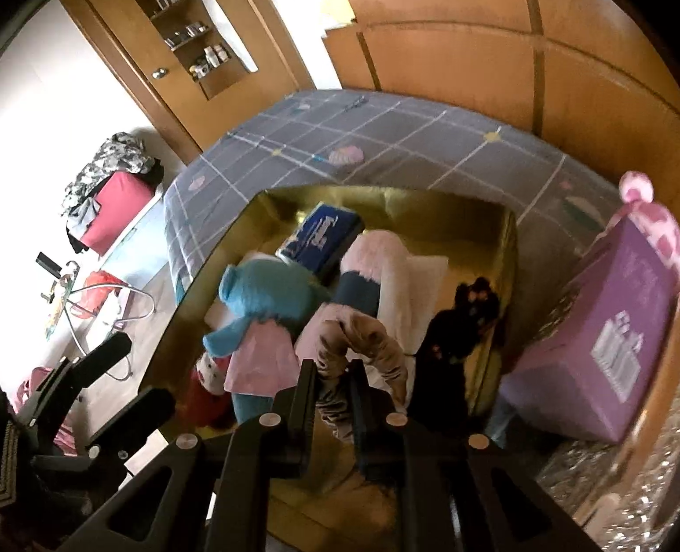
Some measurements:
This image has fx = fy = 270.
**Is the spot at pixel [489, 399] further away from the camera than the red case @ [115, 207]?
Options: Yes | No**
No

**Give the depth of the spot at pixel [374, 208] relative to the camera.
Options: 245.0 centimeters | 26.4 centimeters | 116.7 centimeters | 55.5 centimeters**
26.4 centimeters

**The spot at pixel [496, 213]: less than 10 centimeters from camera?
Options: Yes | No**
No

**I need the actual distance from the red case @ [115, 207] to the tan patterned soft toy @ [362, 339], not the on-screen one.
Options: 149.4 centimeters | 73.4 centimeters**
149.4 centimeters

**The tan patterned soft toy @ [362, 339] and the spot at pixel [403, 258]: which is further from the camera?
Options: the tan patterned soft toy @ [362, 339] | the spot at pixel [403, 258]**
the spot at pixel [403, 258]

